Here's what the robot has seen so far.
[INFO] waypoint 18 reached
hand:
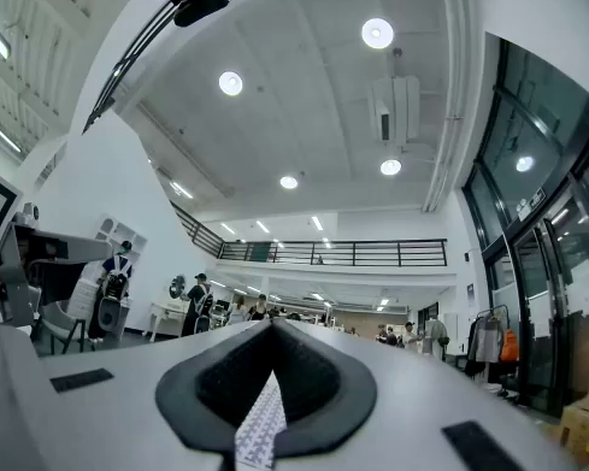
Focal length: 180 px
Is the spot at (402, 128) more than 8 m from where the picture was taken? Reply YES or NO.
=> NO.
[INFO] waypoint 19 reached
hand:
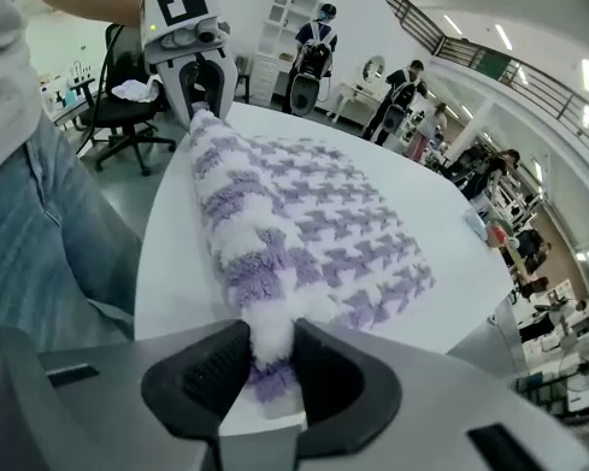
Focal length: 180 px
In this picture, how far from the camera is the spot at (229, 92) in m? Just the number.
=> 0.21
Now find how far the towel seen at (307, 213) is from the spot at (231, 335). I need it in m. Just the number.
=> 0.20
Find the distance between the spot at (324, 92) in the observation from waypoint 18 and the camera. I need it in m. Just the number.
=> 3.59
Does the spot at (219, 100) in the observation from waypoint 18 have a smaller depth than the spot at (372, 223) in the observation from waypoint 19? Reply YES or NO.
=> NO.
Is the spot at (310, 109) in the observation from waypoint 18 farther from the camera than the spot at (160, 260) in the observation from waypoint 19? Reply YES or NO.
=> YES.
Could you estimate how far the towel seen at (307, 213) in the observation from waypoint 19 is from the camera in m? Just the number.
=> 0.25
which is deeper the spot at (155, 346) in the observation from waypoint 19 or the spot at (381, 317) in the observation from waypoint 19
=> spot at (381, 317) in the observation from waypoint 19
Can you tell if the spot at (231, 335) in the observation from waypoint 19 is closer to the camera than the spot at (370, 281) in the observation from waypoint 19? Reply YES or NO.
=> YES.
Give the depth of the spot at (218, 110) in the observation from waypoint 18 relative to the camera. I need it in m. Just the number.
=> 4.12
